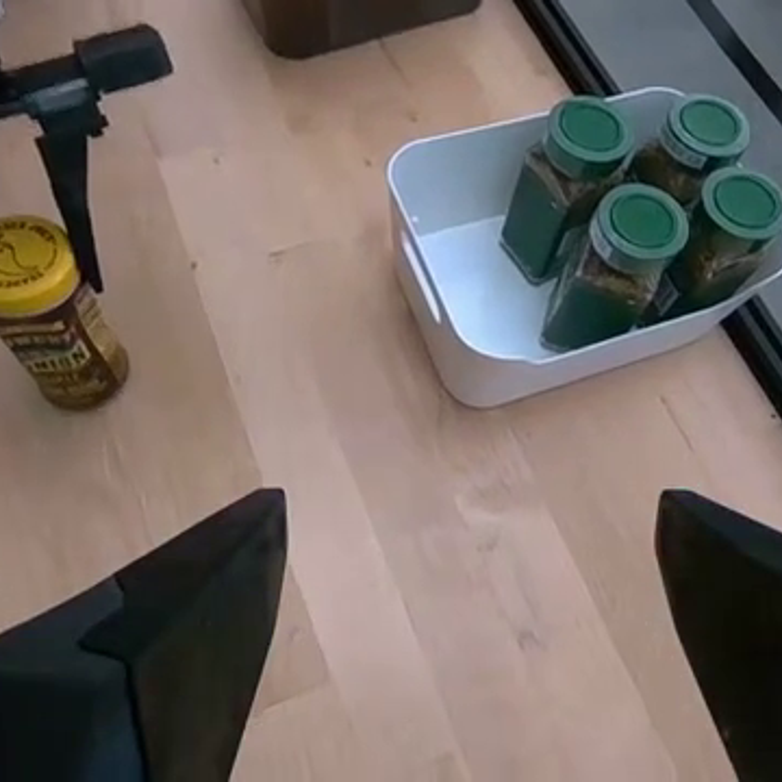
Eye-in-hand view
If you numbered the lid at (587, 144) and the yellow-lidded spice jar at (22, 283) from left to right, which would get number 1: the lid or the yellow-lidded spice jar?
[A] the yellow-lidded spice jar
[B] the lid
[A] the yellow-lidded spice jar
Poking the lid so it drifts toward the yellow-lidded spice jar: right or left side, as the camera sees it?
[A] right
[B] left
[A] right
